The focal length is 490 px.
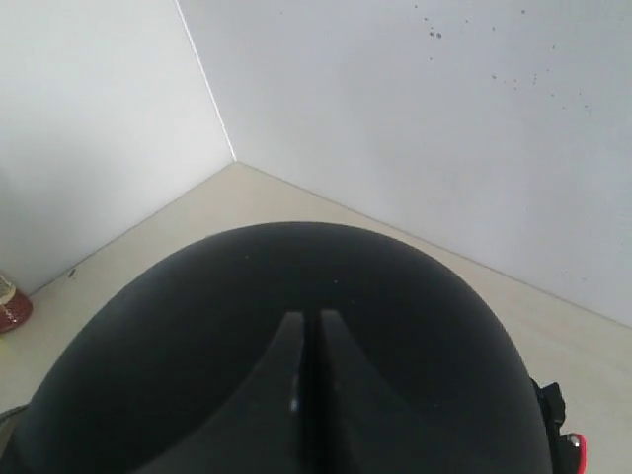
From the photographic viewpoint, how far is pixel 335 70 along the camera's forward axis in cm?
63.1

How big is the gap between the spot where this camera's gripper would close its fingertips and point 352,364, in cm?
3.2

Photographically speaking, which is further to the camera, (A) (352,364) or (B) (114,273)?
(B) (114,273)

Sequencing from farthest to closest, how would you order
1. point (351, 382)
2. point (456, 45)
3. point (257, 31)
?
point (257, 31) > point (456, 45) > point (351, 382)

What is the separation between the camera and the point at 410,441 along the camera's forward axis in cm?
6.6

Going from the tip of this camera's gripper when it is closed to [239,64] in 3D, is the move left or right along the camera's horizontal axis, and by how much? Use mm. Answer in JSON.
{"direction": "left", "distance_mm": 118}

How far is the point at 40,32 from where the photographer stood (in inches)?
26.32

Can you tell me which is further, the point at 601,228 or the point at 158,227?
the point at 158,227

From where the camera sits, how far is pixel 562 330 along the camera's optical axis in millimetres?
574

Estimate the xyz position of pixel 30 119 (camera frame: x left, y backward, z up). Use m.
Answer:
(0.405, -0.700, 0.138)

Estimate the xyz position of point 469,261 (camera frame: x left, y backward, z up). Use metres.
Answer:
(-0.218, -0.688, -0.063)

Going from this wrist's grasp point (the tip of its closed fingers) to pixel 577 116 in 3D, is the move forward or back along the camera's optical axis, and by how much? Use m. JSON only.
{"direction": "forward", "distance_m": 0.330}

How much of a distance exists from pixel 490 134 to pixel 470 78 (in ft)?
0.218

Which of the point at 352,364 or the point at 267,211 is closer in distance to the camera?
the point at 352,364

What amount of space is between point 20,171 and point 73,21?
0.229 metres

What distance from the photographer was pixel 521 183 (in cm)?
54.1

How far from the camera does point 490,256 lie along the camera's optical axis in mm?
646

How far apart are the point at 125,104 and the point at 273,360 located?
31.13 inches

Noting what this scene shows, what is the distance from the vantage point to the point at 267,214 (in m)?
0.857

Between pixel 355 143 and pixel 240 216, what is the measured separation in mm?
279

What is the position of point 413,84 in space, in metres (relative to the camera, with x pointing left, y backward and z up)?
(-0.113, -0.558, 0.151)

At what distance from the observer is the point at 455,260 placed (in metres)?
0.696

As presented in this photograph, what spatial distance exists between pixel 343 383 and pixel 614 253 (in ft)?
1.746

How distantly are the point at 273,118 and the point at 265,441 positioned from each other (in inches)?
30.03

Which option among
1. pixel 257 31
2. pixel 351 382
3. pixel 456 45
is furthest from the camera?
pixel 257 31

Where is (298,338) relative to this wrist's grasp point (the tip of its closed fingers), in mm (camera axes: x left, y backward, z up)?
(3, 20, 7)

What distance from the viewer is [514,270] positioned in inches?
24.86
